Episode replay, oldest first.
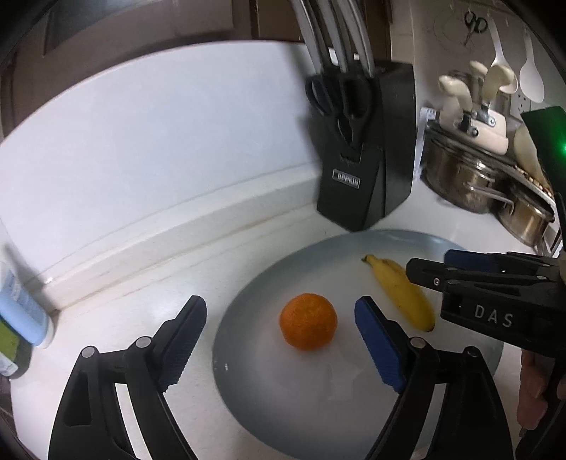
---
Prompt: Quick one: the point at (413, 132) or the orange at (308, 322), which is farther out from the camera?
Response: the point at (413, 132)

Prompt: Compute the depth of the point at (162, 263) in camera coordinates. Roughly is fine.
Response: 25 centimeters

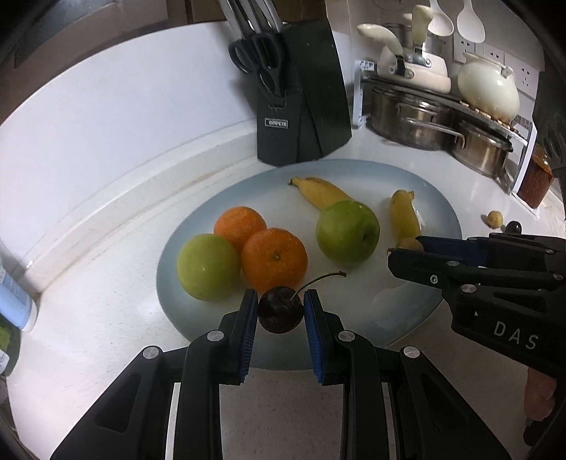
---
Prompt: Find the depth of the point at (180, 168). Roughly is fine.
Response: 28 centimeters

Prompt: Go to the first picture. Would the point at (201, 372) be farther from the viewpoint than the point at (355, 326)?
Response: no

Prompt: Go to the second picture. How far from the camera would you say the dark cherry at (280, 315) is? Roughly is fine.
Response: 11 centimeters

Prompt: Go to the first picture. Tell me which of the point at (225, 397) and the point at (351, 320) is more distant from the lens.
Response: the point at (351, 320)

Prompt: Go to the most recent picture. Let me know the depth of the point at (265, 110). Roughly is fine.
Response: 27 centimeters

